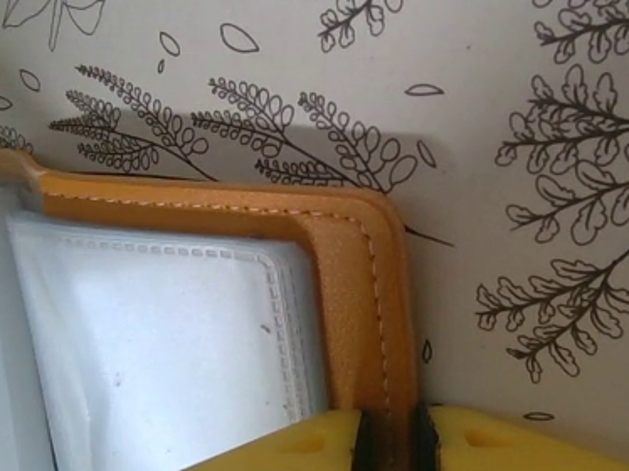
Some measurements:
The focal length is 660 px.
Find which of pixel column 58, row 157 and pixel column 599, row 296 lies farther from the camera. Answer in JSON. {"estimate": "pixel column 58, row 157"}
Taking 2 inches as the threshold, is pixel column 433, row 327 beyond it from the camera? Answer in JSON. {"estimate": true}
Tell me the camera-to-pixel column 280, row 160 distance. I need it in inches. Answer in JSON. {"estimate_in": 3.7}
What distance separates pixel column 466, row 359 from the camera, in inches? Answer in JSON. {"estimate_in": 3.5}
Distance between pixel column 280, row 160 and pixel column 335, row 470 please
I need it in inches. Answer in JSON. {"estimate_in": 1.7}
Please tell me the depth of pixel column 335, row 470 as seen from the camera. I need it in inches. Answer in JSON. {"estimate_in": 2.9}
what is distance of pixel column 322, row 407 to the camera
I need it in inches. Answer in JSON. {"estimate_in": 3.7}
